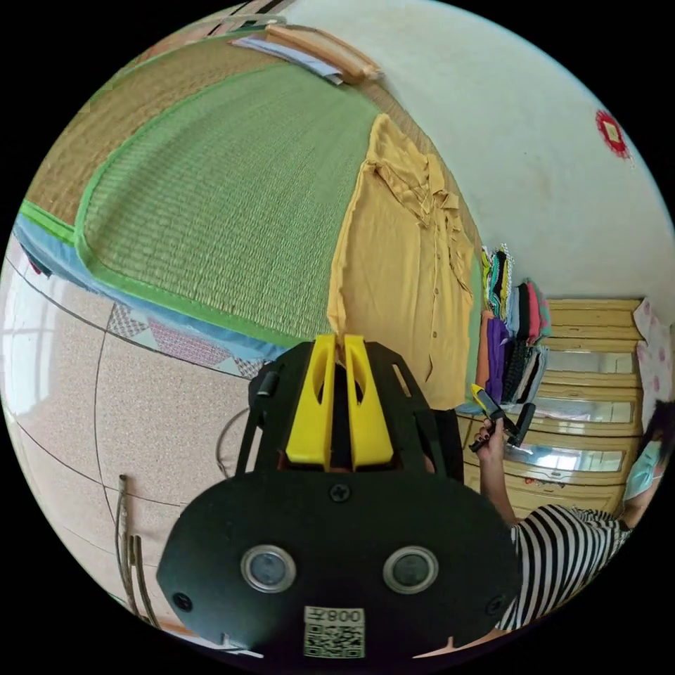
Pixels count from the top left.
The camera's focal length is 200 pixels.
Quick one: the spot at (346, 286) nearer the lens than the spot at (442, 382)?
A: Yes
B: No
A
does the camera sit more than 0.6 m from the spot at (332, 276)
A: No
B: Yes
A
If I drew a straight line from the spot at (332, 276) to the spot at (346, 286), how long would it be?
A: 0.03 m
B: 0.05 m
A
